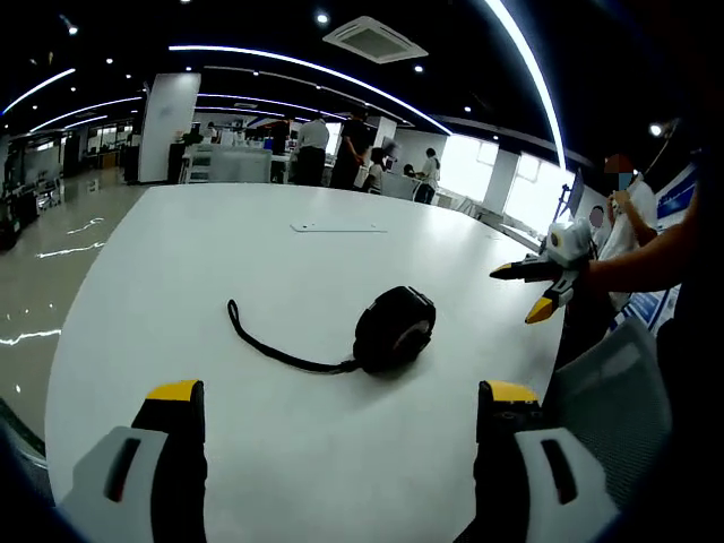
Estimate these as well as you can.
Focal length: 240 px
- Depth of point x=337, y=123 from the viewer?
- Roughly 218.7 inches
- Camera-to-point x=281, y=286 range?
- Roughly 13.1 inches
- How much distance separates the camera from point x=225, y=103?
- Roughly 179.0 inches
